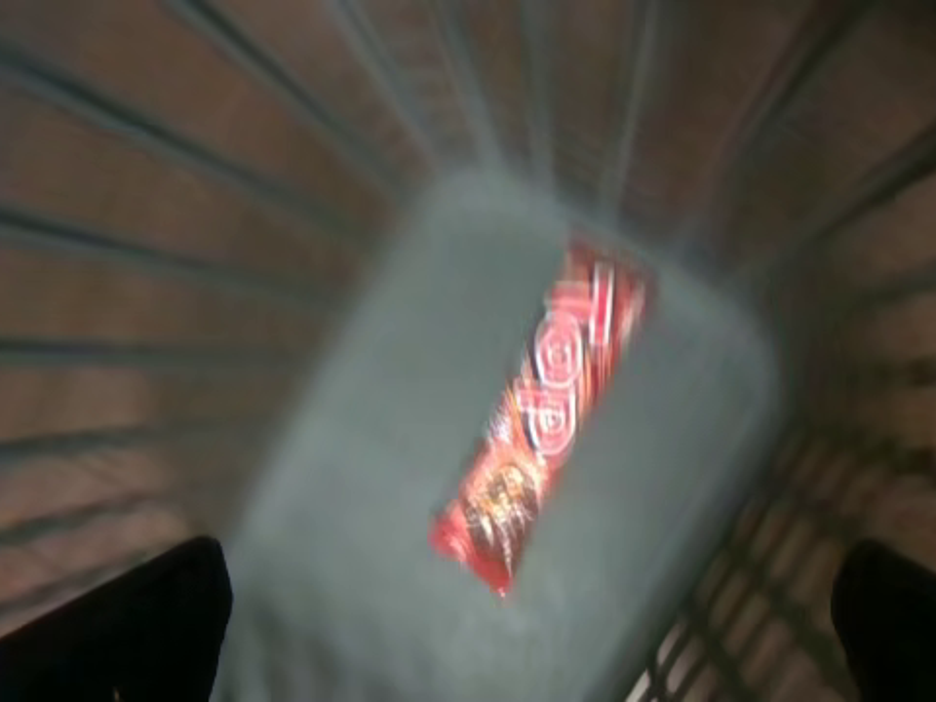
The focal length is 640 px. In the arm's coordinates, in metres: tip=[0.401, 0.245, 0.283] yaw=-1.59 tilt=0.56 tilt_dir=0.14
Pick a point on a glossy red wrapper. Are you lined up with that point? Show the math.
Glossy red wrapper: pixel (595, 299)
Going straight down, the gripper lands at: (568, 457)
Error right in the image ≈ 0.014 m
Error up in the image ≈ 0.085 m
Image right, in the arm's axes = (cos(yaw), sin(yaw)) = (cos(-1.59), sin(-1.59)) = (-0.019, -1.000)
Image up, in the arm's axes = (-sin(yaw), cos(yaw)) = (1.000, -0.019)
Move = error right × image right + error up × image up = 0.014 × (-0.019, -1.000) + 0.085 × (1.000, -0.019) = (0.085, -0.016) m
New position = tip + move = (0.401, 0.245) + (0.085, -0.016) = (0.486, 0.229) m
Length of the move = √(0.085² + (-0.016)²) = 0.086 m
Lined up (within 0.02 m)? 0.086 ≥ 0.02, so no
